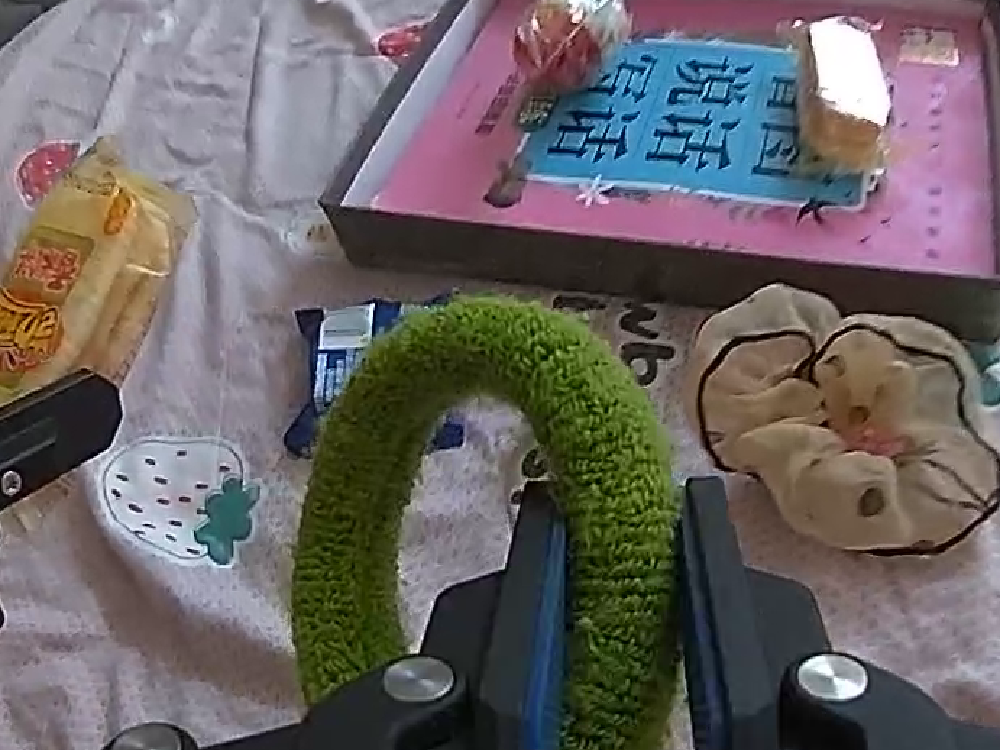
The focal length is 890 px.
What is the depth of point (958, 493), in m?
0.269
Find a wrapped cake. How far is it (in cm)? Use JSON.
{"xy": [841, 89], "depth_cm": 40.1}
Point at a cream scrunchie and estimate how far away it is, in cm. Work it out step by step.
Position in the image: (848, 411)
Edge pixels: (816, 541), (874, 314)
Size in pixels = √((874 - 816)² + (541 - 314)²) = 234 px
Actual size ≈ 7.6 cm
Distance = focal length × actual size / size in pixels = 890 × 7.6 / 234 = 28.9 cm
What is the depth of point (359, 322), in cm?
35.6
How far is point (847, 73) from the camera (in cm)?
41.1
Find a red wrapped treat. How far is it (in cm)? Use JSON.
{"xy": [569, 31], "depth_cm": 42.7}
